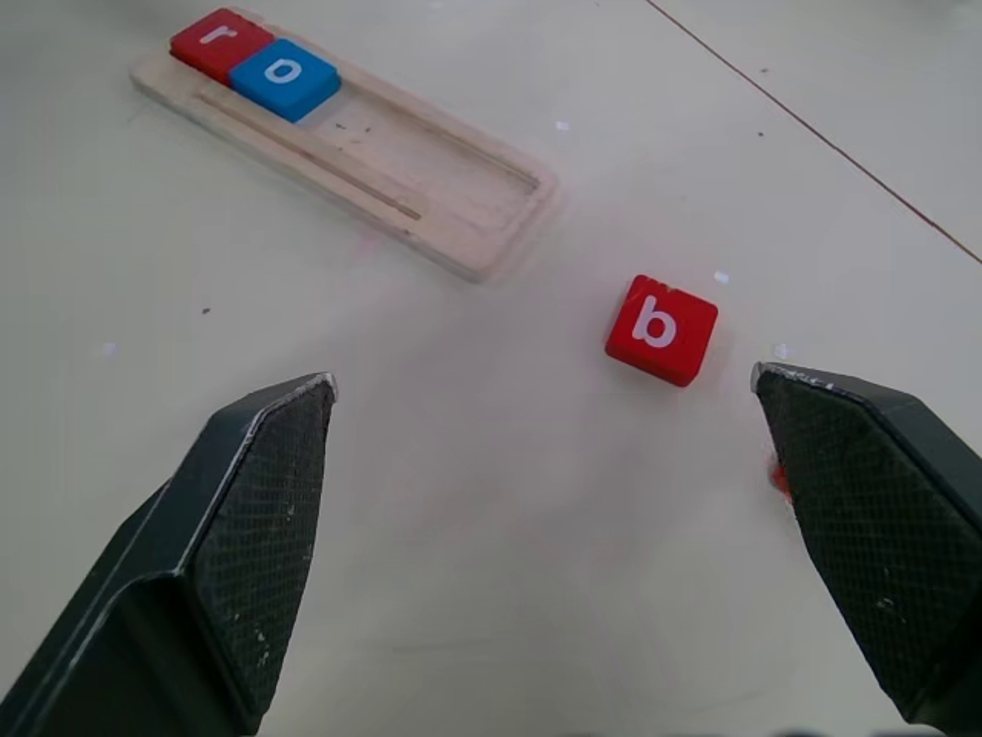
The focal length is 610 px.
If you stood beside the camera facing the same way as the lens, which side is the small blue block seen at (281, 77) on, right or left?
left

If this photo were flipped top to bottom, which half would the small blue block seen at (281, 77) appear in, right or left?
left

